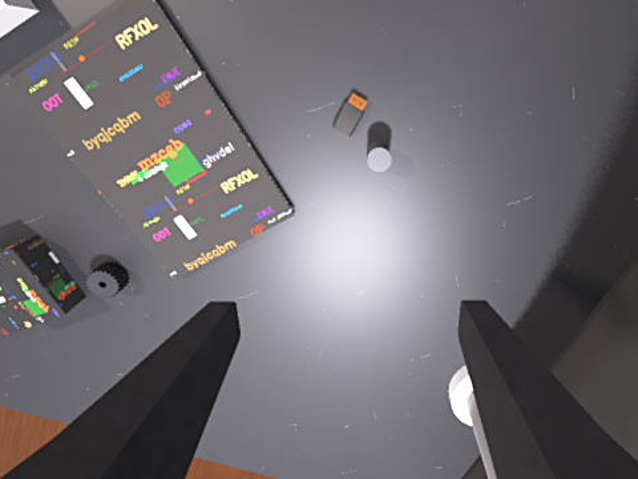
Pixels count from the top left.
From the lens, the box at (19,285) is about 35.2 centimeters away.
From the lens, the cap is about 32.4 centimeters away.
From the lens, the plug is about 33.1 centimeters away.
